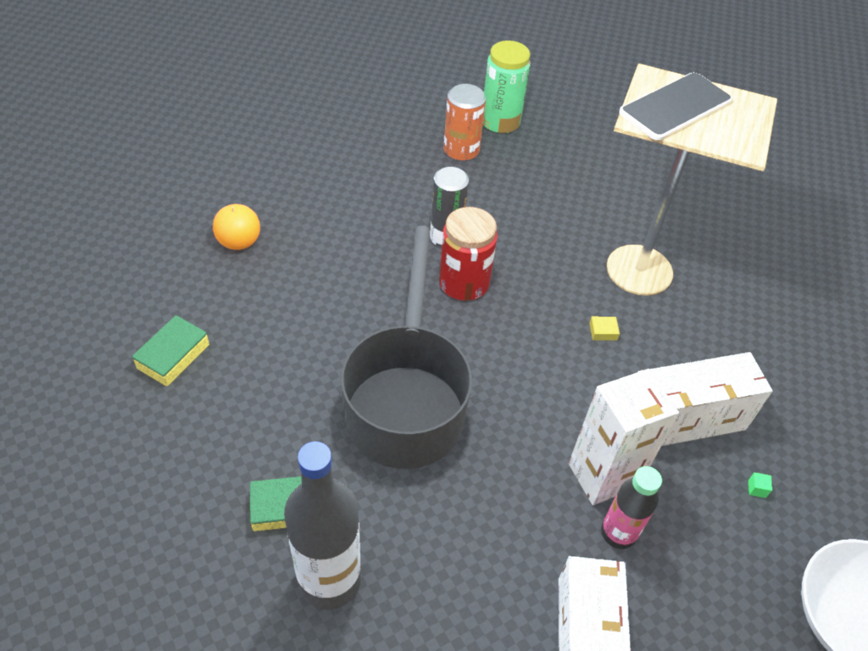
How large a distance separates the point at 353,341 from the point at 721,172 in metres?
0.765

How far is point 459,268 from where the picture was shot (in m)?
1.219

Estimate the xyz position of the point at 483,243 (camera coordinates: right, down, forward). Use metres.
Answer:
(0.071, -0.118, 1.185)

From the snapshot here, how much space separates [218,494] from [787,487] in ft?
2.476

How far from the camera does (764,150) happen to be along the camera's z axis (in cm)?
105.0

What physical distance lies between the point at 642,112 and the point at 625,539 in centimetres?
54.6

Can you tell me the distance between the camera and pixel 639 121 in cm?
105.9

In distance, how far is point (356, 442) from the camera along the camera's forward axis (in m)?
1.098

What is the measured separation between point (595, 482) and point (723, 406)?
20.3 cm

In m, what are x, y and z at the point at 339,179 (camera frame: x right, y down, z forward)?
(-0.165, -0.255, 1.437)

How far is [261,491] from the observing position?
103.5 centimetres

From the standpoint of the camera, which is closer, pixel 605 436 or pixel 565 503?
pixel 605 436

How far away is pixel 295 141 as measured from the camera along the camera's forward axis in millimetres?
1493

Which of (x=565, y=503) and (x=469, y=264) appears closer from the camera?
(x=565, y=503)

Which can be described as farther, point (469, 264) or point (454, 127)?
point (454, 127)

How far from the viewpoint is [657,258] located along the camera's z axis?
1347mm

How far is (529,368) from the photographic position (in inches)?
47.53
